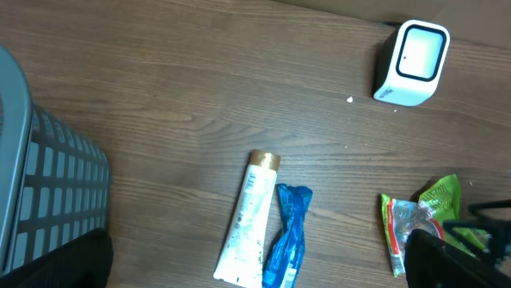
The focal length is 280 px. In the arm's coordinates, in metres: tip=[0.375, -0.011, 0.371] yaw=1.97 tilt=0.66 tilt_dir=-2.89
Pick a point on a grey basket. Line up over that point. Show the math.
Grey basket: pixel (45, 176)
Spot straight below the gripper: (227, 209)
Error right in the picture ≈ -0.166 m
Error up in the picture ≈ 0.033 m
Picture right, in the arm's axes = (cos(yaw), sin(yaw)) = (cos(1.97), sin(1.97)) = (-0.389, 0.921)
Picture up, in the arm's axes = (-sin(yaw), cos(yaw)) = (-0.921, -0.389)
Move = error right × picture right + error up × picture up = -0.166 × (-0.389, 0.921) + 0.033 × (-0.921, -0.389) = (0.034, -0.166) m
New position = tip + move = (0.375, -0.011) + (0.034, -0.166) = (0.409, -0.177) m
Distance to move = √(0.034² + (-0.166)²) = 0.169 m
Lined up already (within 0.02 m)? 0.169 ≥ 0.02, so no
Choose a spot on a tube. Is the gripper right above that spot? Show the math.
Tube: pixel (238, 270)
Spot straight below the gripper: (227, 209)
Error right in the picture ≈ 0.019 m
Error up in the picture ≈ -0.093 m
Picture right, in the arm's axes = (cos(yaw), sin(yaw)) = (cos(1.97), sin(1.97)) = (-0.389, 0.921)
Picture up, in the arm's axes = (-sin(yaw), cos(yaw)) = (-0.921, -0.389)
Move = error right × picture right + error up × picture up = 0.019 × (-0.389, 0.921) + (-0.093) × (-0.921, -0.389) = (0.078, 0.054) m
New position = tip + move = (0.375, -0.011) + (0.078, 0.054) = (0.453, 0.043) m
Distance to move = √(0.078² + 0.054²) = 0.095 m
Lined up (within 0.02 m)? 0.095 ≥ 0.02, so no
